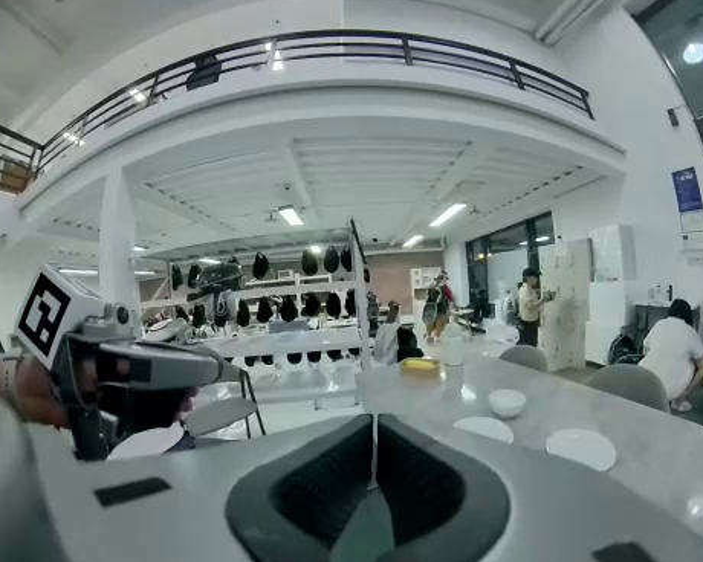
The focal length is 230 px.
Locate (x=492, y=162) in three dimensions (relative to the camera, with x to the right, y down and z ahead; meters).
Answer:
(1.864, -1.660, 2.619)

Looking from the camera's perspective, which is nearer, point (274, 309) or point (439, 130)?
point (439, 130)

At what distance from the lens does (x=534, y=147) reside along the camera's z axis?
1727 millimetres

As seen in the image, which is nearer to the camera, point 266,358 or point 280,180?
point 266,358

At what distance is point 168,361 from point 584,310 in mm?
3676

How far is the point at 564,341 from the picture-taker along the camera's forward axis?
234.6 cm

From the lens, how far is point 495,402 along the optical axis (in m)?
0.48

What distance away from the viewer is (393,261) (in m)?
5.53

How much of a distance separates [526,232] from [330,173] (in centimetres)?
382.1

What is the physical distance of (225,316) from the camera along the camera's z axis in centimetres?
156.5

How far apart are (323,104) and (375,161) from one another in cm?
130.0

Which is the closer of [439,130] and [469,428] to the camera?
[469,428]

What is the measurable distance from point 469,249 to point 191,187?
5.44m

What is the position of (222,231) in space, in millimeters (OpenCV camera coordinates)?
(-2467, -969, 4156)

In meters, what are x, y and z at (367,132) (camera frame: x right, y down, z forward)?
(0.108, -1.234, 1.743)

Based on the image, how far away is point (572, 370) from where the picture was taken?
6.645 ft

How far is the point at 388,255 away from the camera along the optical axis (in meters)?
5.55

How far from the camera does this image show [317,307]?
2191 millimetres

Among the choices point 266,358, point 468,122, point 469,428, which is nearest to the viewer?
point 469,428

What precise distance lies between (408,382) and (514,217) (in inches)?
184.15

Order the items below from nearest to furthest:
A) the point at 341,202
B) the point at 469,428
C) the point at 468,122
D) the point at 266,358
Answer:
the point at 469,428, the point at 468,122, the point at 266,358, the point at 341,202

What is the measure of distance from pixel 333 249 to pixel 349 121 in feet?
3.63

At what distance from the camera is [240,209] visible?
356.4 cm
